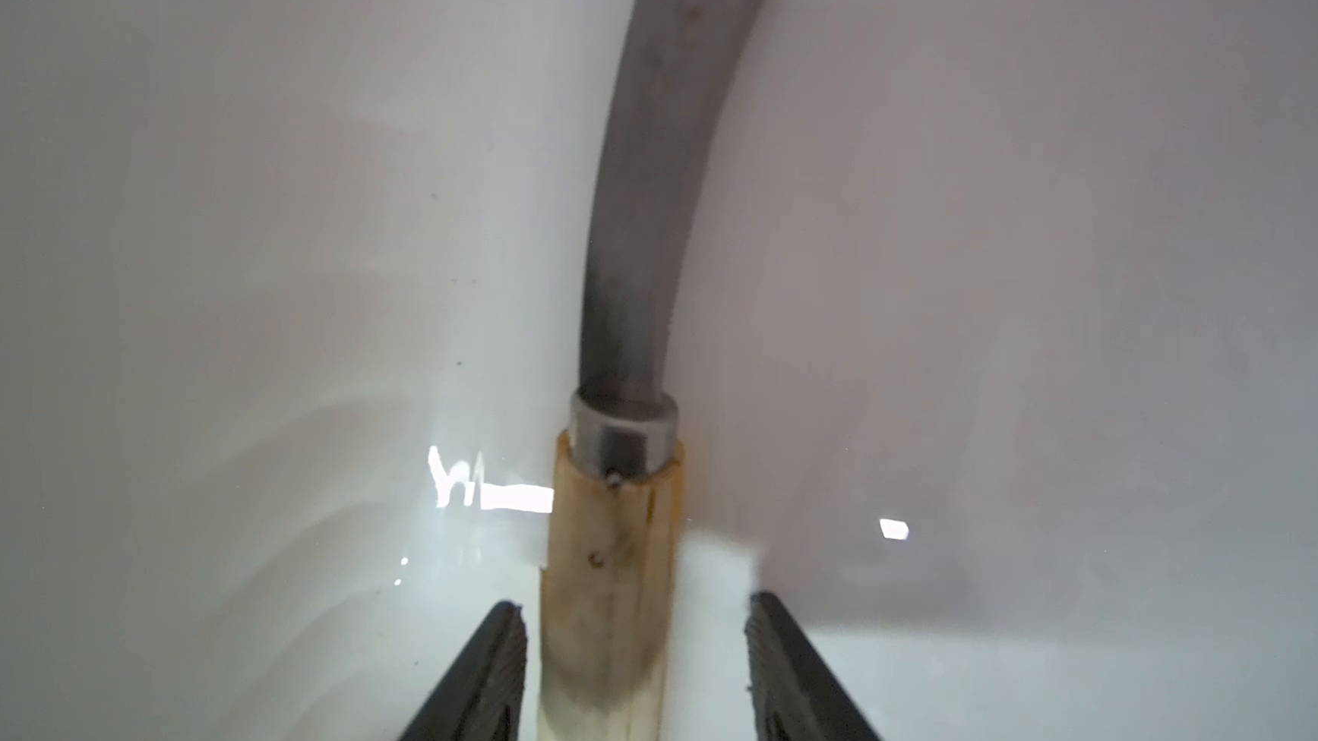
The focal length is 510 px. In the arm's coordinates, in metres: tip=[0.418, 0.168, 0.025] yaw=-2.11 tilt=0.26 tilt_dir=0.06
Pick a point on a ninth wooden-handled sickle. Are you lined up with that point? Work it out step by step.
Ninth wooden-handled sickle: at (611, 546)
Where the gripper would land: (641, 632)
Gap right in the image: about -0.001 m
Gap up in the image: about 0.029 m
Image right, in the arm's axes = (cos(yaw), sin(yaw)) = (cos(-2.11), sin(-2.11)) = (-0.513, -0.858)
Image up, in the arm's axes = (-sin(yaw), cos(yaw)) = (0.858, -0.513)
Move = gap right * image right + gap up * image up = -0.001 * (-0.513, -0.858) + 0.029 * (0.858, -0.513) = (0.025, -0.014) m
New position = tip + move = (0.418, 0.168) + (0.025, -0.014) = (0.443, 0.154) m
Distance to move = sqrt(0.025^2 + (-0.014)^2) = 0.029 m
Lined up (within 0.02 m)? 0.029 >= 0.02, so no
